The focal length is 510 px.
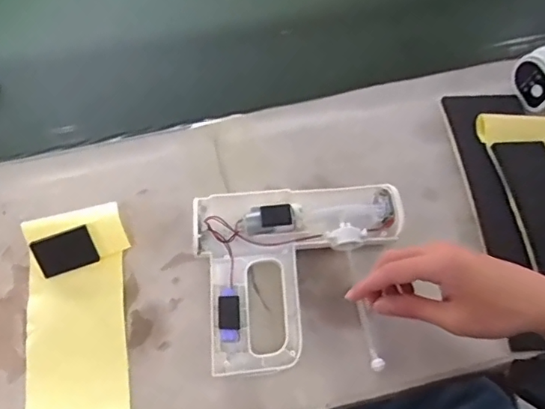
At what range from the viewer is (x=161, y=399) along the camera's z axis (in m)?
0.47

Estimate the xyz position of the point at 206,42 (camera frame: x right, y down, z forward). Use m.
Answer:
(-0.104, -0.252, 0.789)

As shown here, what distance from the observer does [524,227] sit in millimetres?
580

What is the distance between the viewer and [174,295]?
0.52m

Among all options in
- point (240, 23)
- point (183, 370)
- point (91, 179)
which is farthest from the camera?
point (240, 23)

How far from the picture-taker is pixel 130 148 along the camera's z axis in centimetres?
58.0

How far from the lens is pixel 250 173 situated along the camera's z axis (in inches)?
23.26

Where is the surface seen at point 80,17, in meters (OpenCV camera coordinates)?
(-0.318, -0.308, 0.808)

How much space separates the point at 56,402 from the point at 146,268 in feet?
0.51

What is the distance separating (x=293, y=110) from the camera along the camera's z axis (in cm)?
62.1

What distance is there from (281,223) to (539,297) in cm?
22.4

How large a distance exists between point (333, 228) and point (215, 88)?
0.38 meters

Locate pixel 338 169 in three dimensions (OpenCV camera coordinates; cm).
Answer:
(7.1, -3.9, 59.6)

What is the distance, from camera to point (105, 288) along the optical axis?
50.2 centimetres

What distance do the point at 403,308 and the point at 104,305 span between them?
0.928ft

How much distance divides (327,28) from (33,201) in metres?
0.48

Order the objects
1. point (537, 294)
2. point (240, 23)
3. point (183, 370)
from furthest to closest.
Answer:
point (240, 23), point (183, 370), point (537, 294)

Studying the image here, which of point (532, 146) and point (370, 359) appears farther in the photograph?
point (532, 146)

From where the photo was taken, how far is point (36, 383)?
453 mm

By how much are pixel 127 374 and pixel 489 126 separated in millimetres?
476

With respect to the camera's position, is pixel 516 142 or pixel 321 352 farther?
pixel 516 142

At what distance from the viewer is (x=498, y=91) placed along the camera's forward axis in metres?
0.67

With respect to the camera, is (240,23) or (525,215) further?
(240,23)
